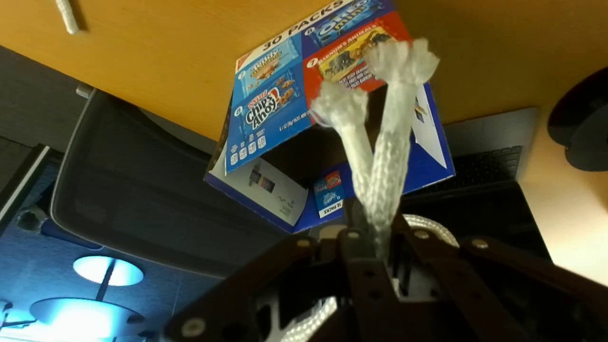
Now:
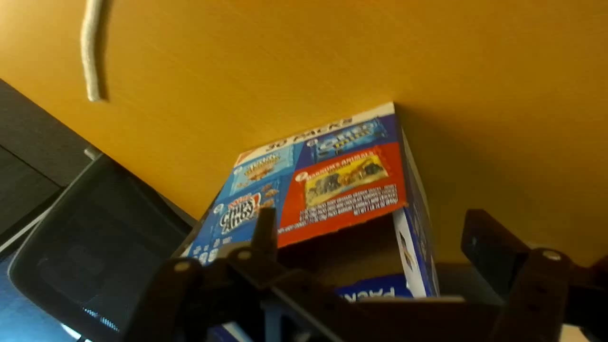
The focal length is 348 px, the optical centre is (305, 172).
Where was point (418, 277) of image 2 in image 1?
[432, 127]
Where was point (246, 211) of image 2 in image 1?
[269, 105]
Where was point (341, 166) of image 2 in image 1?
[348, 43]
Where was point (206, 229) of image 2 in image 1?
[235, 130]
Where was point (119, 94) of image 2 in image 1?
[99, 22]
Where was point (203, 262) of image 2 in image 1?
[245, 156]
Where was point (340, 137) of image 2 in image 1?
[337, 20]
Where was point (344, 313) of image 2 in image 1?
on the gripper
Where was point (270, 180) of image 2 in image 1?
[282, 74]
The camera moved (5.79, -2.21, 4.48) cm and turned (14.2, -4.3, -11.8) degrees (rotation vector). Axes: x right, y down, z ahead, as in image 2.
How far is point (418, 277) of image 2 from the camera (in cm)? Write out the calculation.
In image 1: (432, 127)
Lens distortion: small
Without the rotation = (432, 127) rotated by (-14.2, 4.3, 11.8) degrees = (461, 244)
Parallax in x = 461 - 418 = 43 px
Pixels from centre = 461 - 305 = 156 px
Depth = (focal length * move right - pixels from centre * move ahead) / parallax = (348 * 5.79 - 156 * 4.48) / 43 = (2014.92 - 698.88) / 43 = 1316.04 / 43 = 30.6 cm
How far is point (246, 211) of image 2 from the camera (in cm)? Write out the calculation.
In image 1: (269, 105)
Lens distortion: small
Without the rotation = (269, 105) rotated by (-14.2, 4.3, 11.8) degrees = (301, 188)
Parallax in x = 301 - 246 = 55 px
Pixels from centre = 301 - 305 = -4 px
Depth = (focal length * move right - pixels from centre * move ahead) / parallax = (348 * 5.79 - (-4) * 4.48) / 55 = (2014.92 - (-17.92)) / 55 = 2032.84 / 55 = 37.0 cm
